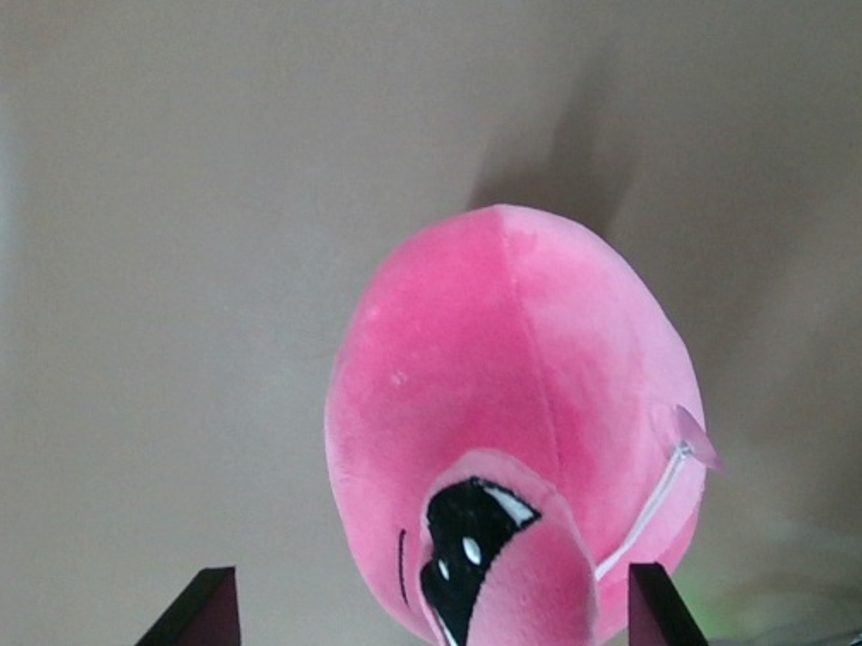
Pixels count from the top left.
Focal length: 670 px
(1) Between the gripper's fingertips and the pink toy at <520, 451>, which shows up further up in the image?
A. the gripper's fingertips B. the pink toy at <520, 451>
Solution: B
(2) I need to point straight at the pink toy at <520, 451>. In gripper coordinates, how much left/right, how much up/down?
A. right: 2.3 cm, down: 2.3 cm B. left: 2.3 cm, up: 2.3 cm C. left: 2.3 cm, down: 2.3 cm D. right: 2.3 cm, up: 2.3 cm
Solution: D
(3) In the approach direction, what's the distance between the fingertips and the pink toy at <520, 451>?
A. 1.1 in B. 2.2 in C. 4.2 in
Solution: A
